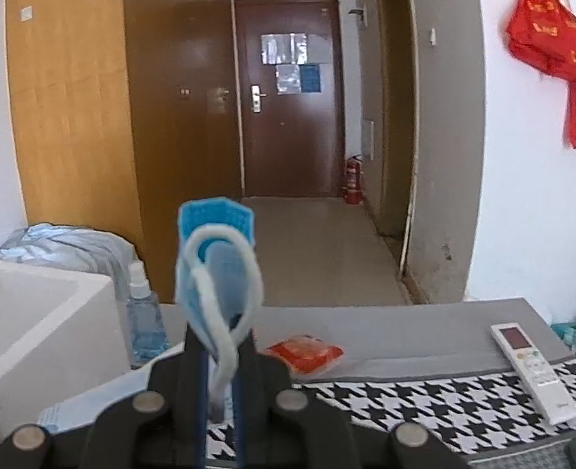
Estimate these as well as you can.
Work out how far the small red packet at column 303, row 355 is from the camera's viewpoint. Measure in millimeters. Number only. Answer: 436
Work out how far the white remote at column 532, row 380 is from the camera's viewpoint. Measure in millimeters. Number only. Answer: 367
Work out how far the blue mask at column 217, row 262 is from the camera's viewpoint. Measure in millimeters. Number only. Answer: 94
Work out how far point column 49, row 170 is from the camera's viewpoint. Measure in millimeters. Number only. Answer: 1393
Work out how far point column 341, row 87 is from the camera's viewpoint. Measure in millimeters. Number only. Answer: 3611
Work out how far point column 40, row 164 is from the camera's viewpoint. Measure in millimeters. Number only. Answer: 1384
